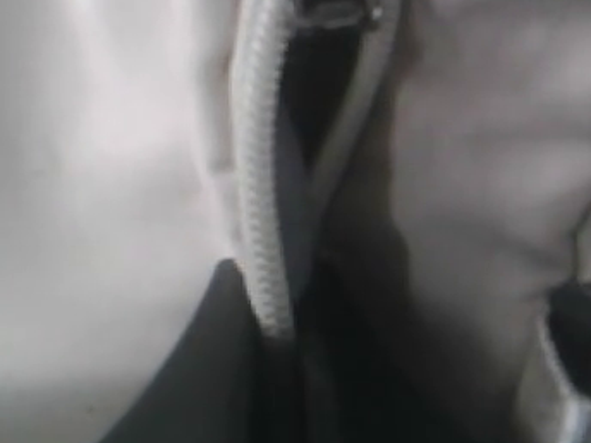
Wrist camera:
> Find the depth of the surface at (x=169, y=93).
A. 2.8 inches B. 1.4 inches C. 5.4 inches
C
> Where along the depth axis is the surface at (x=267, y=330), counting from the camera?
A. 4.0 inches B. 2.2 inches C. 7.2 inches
A
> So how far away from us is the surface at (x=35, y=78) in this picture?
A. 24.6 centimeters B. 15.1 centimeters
B
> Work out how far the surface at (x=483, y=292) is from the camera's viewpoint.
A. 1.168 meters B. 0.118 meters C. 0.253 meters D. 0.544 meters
B
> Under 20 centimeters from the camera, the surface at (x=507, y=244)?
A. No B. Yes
B
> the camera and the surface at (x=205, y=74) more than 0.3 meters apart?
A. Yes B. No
B
